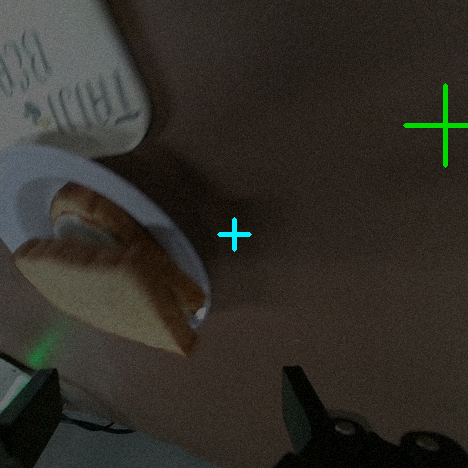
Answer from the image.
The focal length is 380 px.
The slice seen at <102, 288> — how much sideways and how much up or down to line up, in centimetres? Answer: left: 5.3 cm and up: 1.2 cm
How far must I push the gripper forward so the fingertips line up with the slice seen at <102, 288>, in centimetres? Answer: 9.9 cm
